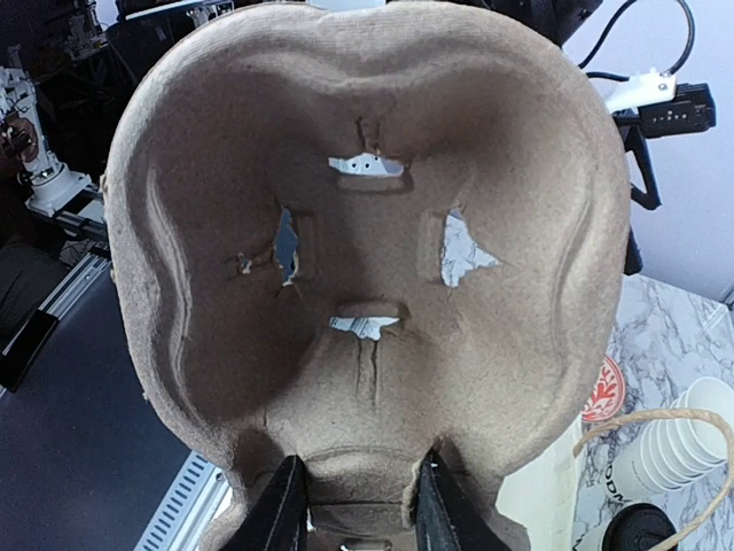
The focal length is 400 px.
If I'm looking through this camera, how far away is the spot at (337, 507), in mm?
88
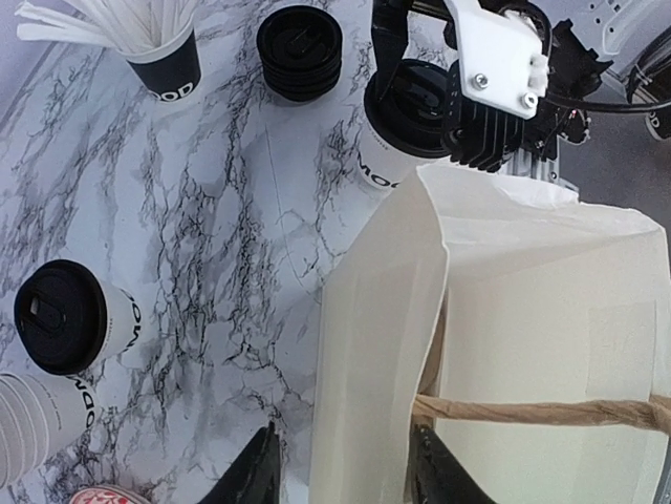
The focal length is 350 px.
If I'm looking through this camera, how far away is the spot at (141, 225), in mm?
335
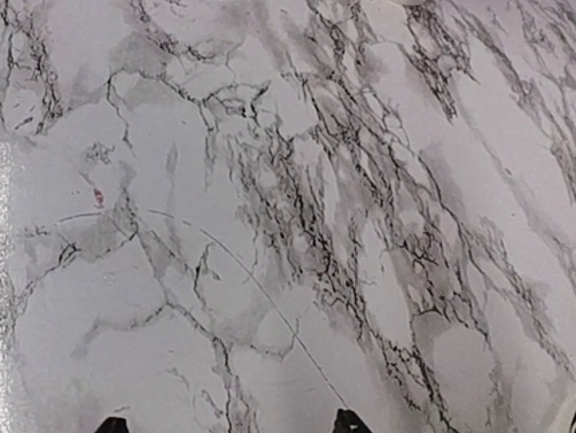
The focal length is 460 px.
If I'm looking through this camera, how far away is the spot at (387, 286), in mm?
255
